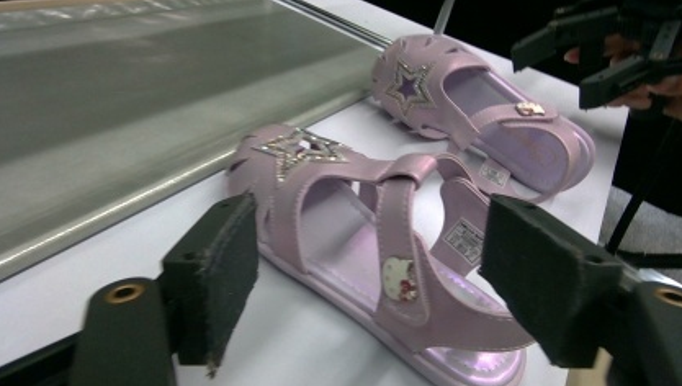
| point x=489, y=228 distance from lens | 10 centimeters |
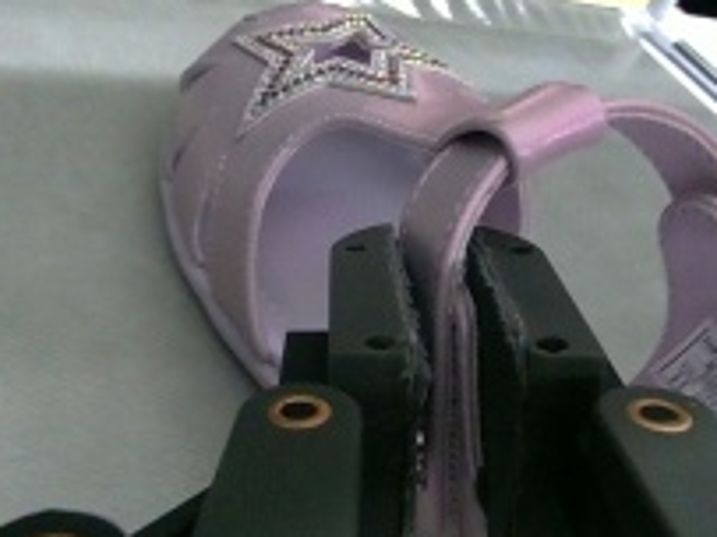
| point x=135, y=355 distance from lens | 14 centimeters |
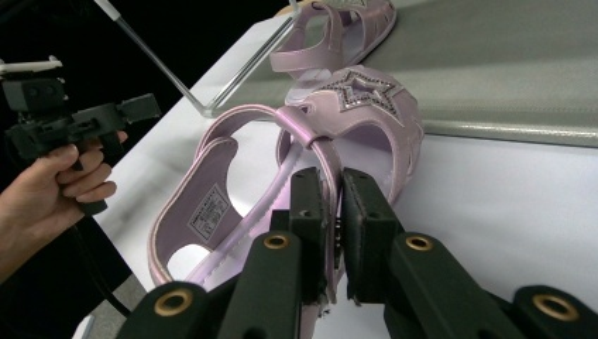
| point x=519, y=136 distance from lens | 18 centimeters |
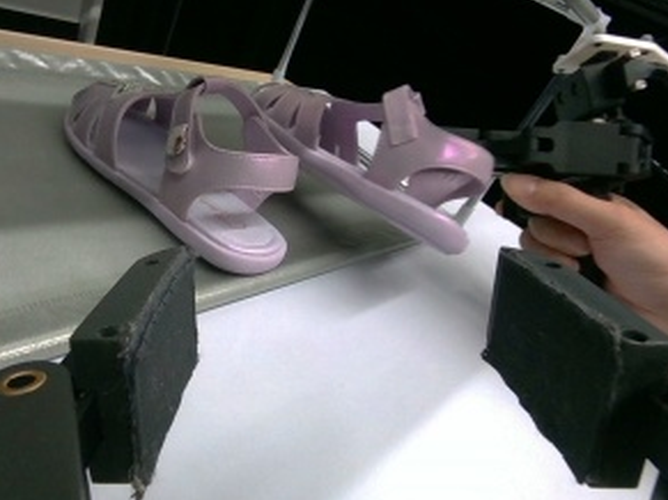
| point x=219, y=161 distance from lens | 22 centimeters |
